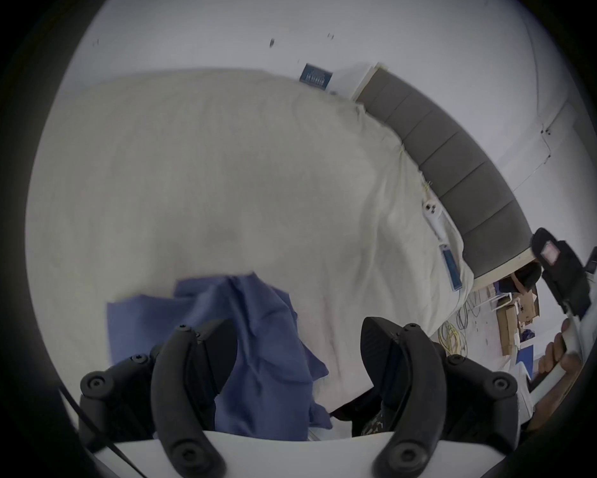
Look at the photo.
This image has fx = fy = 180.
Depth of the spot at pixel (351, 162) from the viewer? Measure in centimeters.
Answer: 42.2
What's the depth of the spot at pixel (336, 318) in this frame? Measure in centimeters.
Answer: 23.3
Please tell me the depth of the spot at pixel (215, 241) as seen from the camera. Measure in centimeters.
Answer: 21.4
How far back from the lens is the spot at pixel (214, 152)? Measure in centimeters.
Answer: 27.2
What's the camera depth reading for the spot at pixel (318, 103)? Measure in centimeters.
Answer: 57.3
